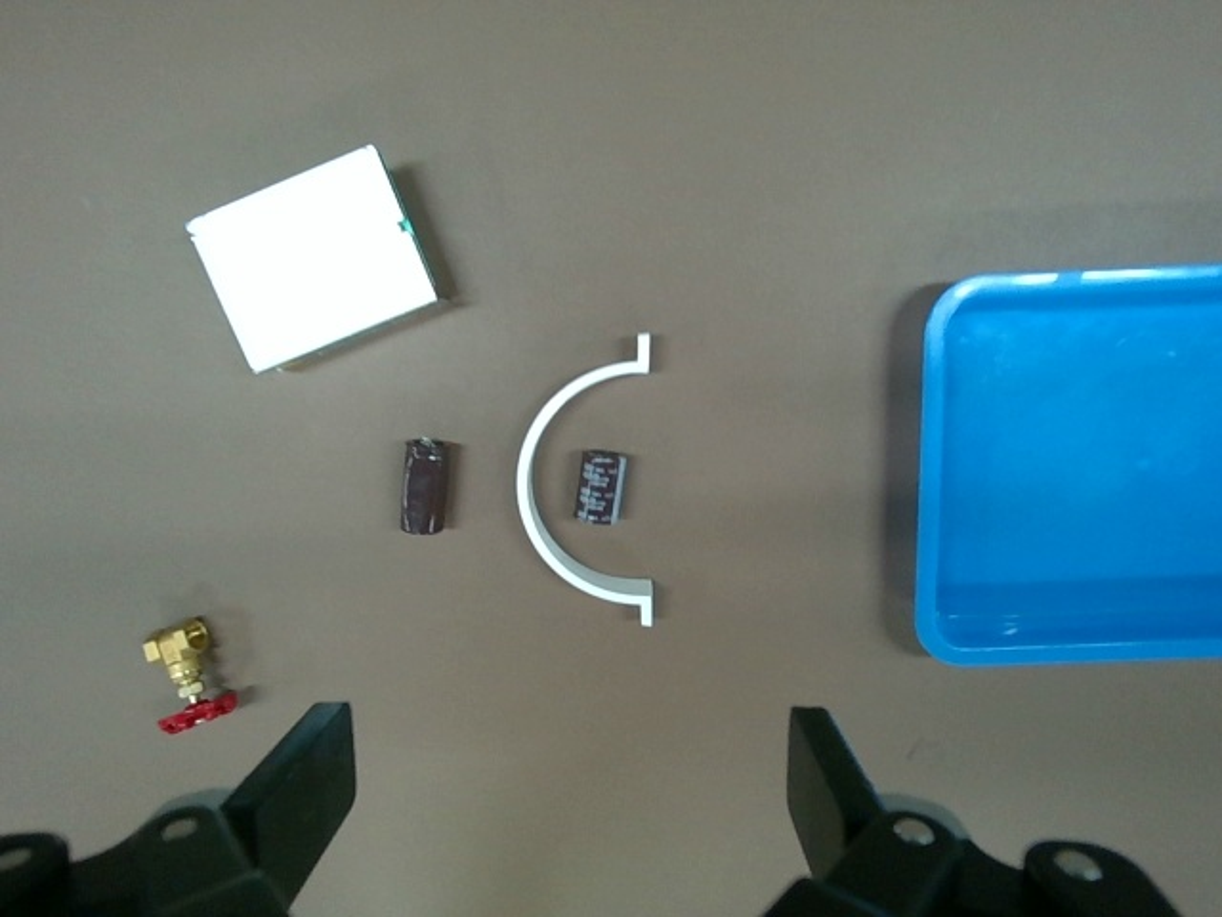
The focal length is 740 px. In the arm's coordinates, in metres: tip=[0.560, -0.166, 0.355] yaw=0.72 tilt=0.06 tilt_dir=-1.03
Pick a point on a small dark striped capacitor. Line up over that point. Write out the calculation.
Small dark striped capacitor: pixel (600, 488)
Spot straight below the gripper: (607, 487)
Offset right in the picture ≈ -0.005 m
Offset up in the picture ≈ 0.000 m
Picture right, in the arm's axes = (cos(yaw), sin(yaw)) = (cos(0.72), sin(0.72)) = (0.752, 0.659)
Picture up, in the arm's axes = (-sin(yaw), cos(yaw)) = (-0.659, 0.752)
Move = offset right × picture right + offset up × picture up = -0.005 × (0.752, 0.659) + 0.000 × (-0.659, 0.752) = (-0.004, -0.003) m
New position = tip + move = (0.560, -0.166) + (-0.004, -0.003) = (0.556, -0.169) m
Distance to move = √((-0.004)² + (-0.003)²) = 0.005 m
Already lined up (within 0.02 m)? 0.005 < 0.02, so yes
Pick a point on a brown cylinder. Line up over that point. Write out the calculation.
Brown cylinder: pixel (422, 488)
Spot straight below the gripper: (607, 487)
Offset right in the picture ≈ -0.123 m
Offset up in the picture ≈ 0.002 m
Picture right, in the arm's axes = (cos(yaw), sin(yaw)) = (cos(0.72), sin(0.72)) = (0.752, 0.659)
Picture up, in the arm's axes = (-sin(yaw), cos(yaw)) = (-0.659, 0.752)
Move = offset right × picture right + offset up × picture up = -0.123 × (0.752, 0.659) + 0.002 × (-0.659, 0.752) = (-0.094, -0.080) m
New position = tip + move = (0.560, -0.166) + (-0.094, -0.080) = (0.466, -0.246) m
Distance to move = √((-0.094)² + (-0.080)²) = 0.123 m
Already lined up (within 0.02 m)? 0.123 ≥ 0.02, so no
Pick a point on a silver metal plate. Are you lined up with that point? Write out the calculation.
Silver metal plate: pixel (316, 258)
Spot straight below the gripper: (607, 487)
Offset right in the picture ≈ -0.177 m
Offset up in the picture ≈ 0.150 m
Picture right, in the arm's axes = (cos(yaw), sin(yaw)) = (cos(0.72), sin(0.72)) = (0.752, 0.659)
Picture up, in the arm's axes = (-sin(yaw), cos(yaw)) = (-0.659, 0.752)
Move = offset right × picture right + offset up × picture up = -0.177 × (0.752, 0.659) + 0.150 × (-0.659, 0.752) = (-0.232, -0.004) m
New position = tip + move = (0.560, -0.166) + (-0.232, -0.004) = (0.328, -0.170) m
Distance to move = √((-0.232)² + (-0.004)²) = 0.232 m
Lined up (within 0.02 m)? 0.232 ≥ 0.02, so no
